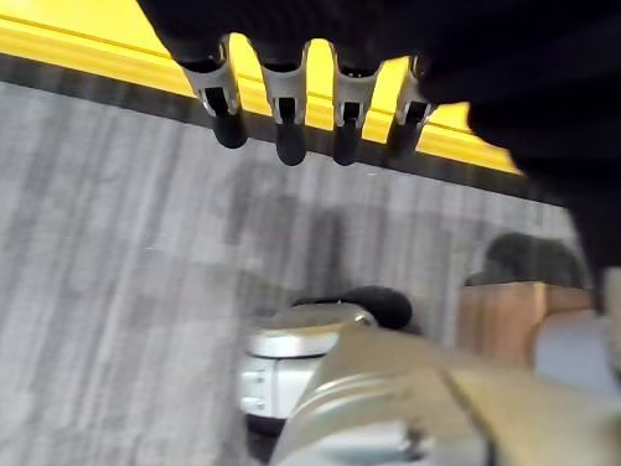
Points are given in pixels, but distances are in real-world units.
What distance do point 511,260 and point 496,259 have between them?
0.026 m

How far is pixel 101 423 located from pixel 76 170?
35.6 cm

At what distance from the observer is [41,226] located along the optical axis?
551 millimetres

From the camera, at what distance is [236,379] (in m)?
0.530

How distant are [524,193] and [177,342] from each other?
1.961 feet

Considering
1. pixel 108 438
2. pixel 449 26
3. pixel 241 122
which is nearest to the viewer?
pixel 449 26

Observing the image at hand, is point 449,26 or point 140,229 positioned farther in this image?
point 140,229

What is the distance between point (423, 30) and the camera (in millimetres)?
69

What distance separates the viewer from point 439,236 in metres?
0.616

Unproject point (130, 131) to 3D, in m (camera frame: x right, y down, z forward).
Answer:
(-0.276, -0.155, 0.597)

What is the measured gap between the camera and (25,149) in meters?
0.572

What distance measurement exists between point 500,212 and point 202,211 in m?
0.480

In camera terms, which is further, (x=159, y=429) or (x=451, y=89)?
(x=159, y=429)

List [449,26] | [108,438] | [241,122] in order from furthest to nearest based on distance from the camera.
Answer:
[108,438] > [241,122] > [449,26]

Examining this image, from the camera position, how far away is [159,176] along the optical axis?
586 millimetres

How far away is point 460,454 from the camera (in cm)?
13.7

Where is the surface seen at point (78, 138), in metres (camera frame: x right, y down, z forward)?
(-0.349, -0.142, 0.586)

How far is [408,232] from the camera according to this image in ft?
2.006

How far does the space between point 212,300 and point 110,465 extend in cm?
24.0

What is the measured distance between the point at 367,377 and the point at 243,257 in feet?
1.366

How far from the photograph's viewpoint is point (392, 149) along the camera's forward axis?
207mm

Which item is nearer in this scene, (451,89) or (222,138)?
(451,89)

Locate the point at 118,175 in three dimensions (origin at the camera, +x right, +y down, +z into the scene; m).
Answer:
(-0.287, -0.086, 0.580)
